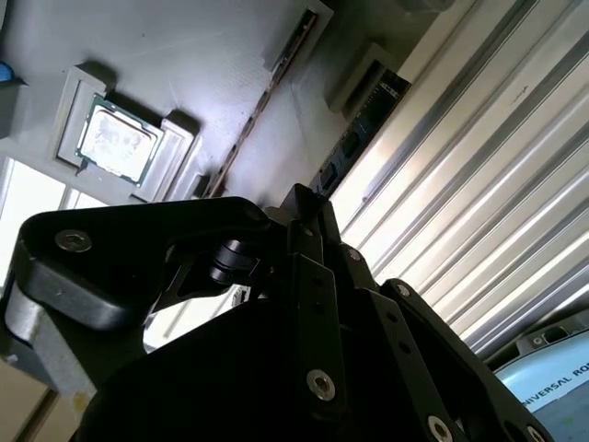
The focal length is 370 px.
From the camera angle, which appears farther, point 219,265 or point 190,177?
point 190,177

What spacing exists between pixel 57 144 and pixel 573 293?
0.352 m

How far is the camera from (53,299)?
6.8 centimetres

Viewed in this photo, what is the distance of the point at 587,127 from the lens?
8.03 inches

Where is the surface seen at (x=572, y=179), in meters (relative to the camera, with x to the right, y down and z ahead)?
(0.170, -0.025, 0.220)

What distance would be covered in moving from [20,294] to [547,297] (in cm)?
31.4

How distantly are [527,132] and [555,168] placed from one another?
0.033 m

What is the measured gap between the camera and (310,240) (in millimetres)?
115

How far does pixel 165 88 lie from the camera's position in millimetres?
187

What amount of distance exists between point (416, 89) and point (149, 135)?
14.3cm

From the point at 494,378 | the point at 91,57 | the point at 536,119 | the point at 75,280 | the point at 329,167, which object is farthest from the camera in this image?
the point at 536,119

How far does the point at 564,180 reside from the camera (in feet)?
0.721

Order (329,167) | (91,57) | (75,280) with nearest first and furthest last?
(75,280) < (329,167) < (91,57)

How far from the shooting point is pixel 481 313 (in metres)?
0.275

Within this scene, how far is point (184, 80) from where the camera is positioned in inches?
7.29

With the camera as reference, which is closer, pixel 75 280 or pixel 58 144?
pixel 75 280

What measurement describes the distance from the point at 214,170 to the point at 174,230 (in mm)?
124

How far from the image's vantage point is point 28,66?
0.181m

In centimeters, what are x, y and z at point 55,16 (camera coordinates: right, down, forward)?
(-11.3, -9.7, 17.1)

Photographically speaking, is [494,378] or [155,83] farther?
[155,83]

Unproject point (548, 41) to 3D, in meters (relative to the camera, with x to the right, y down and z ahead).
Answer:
(0.129, -0.090, 0.182)

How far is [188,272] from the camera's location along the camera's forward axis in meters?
0.101

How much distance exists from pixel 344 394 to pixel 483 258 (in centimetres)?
22.3
